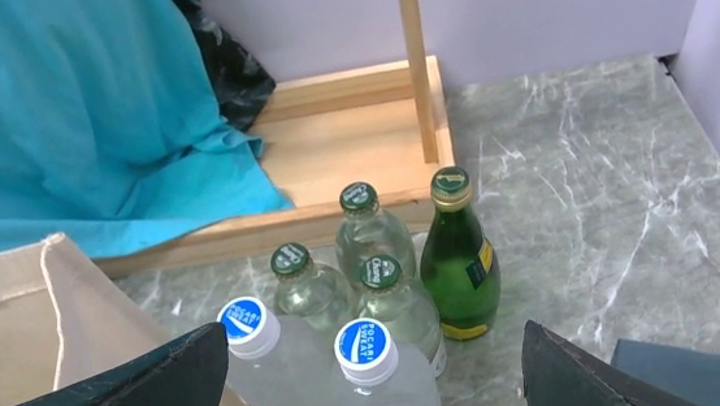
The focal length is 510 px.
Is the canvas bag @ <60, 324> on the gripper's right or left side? Pretty sure it's left.
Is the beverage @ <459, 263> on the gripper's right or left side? Pretty sure it's right.
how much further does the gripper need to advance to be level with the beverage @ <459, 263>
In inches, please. 6.7 in forward.
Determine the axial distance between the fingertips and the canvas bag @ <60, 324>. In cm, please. 4.9 cm from the fingertips.
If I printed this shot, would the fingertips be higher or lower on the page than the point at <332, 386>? In the shot, the fingertips appear higher than the point at <332, 386>.
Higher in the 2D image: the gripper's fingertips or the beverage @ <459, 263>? The beverage @ <459, 263> is higher in the 2D image.
